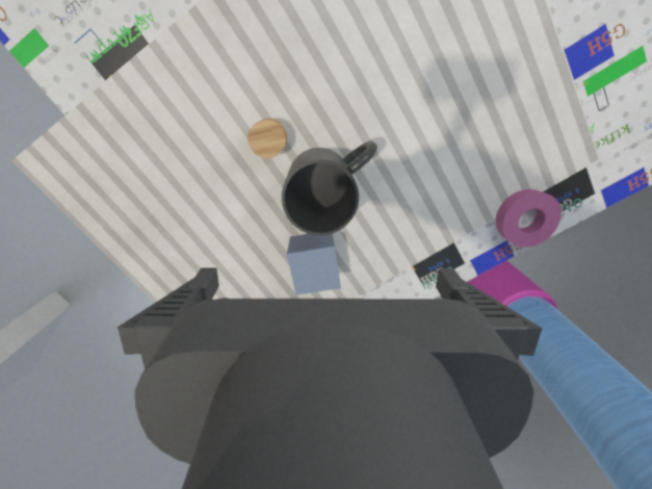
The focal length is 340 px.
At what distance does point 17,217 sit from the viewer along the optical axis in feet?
4.39

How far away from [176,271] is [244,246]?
9.9 centimetres

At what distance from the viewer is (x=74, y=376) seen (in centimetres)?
164.6

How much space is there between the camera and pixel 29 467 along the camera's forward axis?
1.88 metres

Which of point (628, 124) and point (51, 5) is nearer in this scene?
point (51, 5)

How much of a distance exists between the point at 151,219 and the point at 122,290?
4.166ft

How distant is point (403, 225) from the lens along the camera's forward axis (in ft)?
1.43

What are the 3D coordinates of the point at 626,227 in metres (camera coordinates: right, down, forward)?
(1.245, -0.072, 1.440)

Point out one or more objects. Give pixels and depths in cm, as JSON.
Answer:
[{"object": "cube", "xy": [313, 263], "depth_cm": 39.1}, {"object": "cylinder", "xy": [267, 137], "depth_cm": 35.6}, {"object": "mug", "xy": [323, 188], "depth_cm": 41.0}]

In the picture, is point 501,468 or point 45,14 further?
point 501,468

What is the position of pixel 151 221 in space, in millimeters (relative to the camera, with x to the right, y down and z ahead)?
(-216, -29, 422)

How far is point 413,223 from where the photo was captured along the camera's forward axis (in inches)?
17.10

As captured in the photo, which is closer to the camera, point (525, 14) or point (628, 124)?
point (525, 14)

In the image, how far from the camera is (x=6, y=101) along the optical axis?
117.8 cm

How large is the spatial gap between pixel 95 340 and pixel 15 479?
1.16 meters

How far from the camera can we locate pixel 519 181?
1.372ft

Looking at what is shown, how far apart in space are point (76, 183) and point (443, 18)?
44.6cm

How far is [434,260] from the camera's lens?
1.502ft
